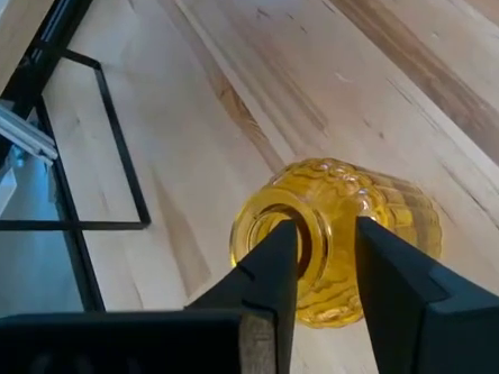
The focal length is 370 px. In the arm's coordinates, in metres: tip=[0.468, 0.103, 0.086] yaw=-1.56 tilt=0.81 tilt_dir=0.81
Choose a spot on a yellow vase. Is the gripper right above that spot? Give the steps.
Yellow vase: pixel (323, 192)
Going straight down, the gripper lands at: (327, 235)
Offset right in the image ≈ 0.001 m
Offset up in the image ≈ 0.012 m
Image right, in the arm's axes = (cos(yaw), sin(yaw)) = (cos(-1.56), sin(-1.56)) = (0.011, -1.000)
Image up, in the arm's axes = (-sin(yaw), cos(yaw)) = (1.000, 0.011)
Move = offset right × image right + offset up × image up = 0.001 × (0.011, -1.000) + 0.012 × (1.000, 0.011) = (0.012, -0.001) m
Target = tip + move = (0.468, 0.103) + (0.012, -0.001) = (0.480, 0.102) m
Distance to move = √(0.012² + (-0.001)²) = 0.012 m
Lined up (within 0.02 m)? 0.012 < 0.02, so yes
